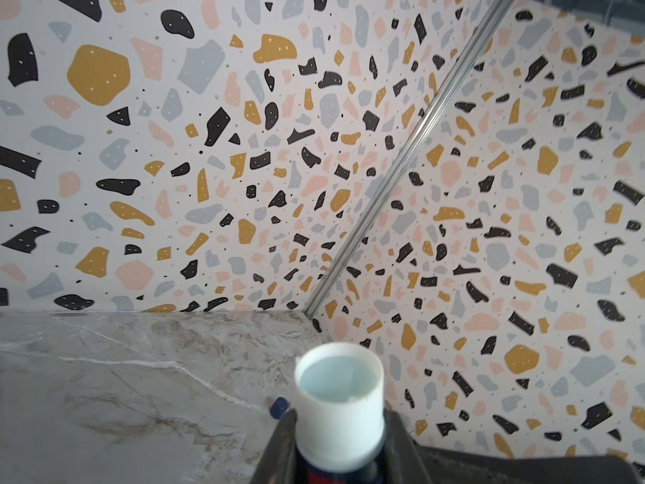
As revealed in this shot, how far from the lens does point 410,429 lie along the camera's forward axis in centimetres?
71.0

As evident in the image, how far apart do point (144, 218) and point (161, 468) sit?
336 millimetres

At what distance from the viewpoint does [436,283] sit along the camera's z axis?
73.7 centimetres

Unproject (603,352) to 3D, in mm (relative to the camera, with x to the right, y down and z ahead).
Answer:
(543, 199, 530)

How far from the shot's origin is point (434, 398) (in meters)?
0.690

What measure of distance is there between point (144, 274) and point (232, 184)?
21.6cm

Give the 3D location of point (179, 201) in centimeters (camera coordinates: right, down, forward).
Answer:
(-23.7, -6.1, 53.1)

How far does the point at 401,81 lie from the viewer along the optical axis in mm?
683

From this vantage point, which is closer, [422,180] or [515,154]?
[515,154]

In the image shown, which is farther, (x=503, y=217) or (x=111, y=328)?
(x=503, y=217)

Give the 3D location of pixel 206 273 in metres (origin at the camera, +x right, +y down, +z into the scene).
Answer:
(-0.237, 0.063, 0.642)

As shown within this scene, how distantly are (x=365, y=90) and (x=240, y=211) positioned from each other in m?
0.345

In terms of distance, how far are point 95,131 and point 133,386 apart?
32.6 cm

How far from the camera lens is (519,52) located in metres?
0.702

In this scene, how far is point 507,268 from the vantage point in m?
0.651

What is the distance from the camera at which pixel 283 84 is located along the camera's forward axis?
530mm

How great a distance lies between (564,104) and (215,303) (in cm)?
87.9

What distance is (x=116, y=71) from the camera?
0.401 m

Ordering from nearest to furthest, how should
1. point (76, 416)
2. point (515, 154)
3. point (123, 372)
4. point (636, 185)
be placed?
point (76, 416)
point (123, 372)
point (636, 185)
point (515, 154)

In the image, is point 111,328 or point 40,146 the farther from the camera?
point 111,328

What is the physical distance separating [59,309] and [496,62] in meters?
1.004

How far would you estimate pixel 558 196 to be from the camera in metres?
0.621

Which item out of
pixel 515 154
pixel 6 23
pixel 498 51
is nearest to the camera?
pixel 6 23
